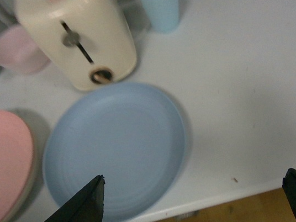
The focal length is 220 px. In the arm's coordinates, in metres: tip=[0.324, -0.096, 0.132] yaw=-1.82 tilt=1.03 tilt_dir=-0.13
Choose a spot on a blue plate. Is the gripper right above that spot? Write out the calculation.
Blue plate: pixel (117, 147)
Going straight down, the gripper lands at: (203, 221)
Gap right in the picture ≈ -0.126 m
Gap up in the picture ≈ 0.107 m
Picture right, in the arm's axes = (cos(yaw), sin(yaw)) = (cos(-1.82), sin(-1.82)) = (-0.247, -0.969)
Picture up, in the arm's axes = (-sin(yaw), cos(yaw)) = (0.969, -0.247)
Move = gap right × picture right + gap up × picture up = -0.126 × (-0.247, -0.969) + 0.107 × (0.969, -0.247) = (0.135, 0.096) m
Target = tip + move = (0.324, -0.096) + (0.135, 0.096) = (0.459, 0.000) m
Length of the move = √(0.135² + 0.096²) = 0.166 m
Lined up (within 0.02 m)? 0.166 ≥ 0.02, so no
